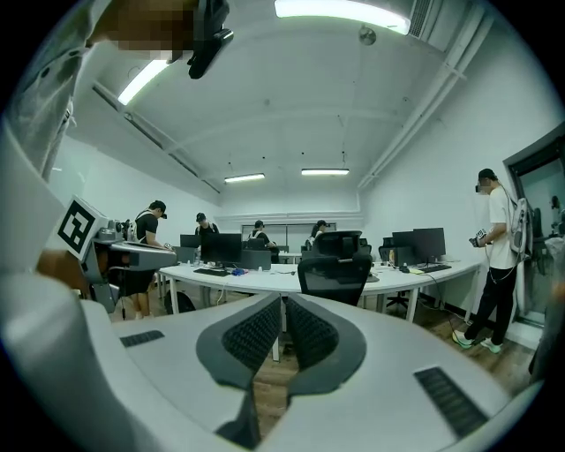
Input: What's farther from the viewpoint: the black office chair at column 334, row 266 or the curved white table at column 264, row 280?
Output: curved white table
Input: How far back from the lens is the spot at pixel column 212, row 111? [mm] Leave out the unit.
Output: 2001
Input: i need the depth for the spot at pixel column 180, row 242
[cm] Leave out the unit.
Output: 207.5
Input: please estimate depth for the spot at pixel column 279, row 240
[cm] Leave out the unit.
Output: 499.0
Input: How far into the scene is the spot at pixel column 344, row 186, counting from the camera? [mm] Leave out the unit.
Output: 4317
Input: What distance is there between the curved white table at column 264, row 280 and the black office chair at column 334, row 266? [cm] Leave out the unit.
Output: 72.6
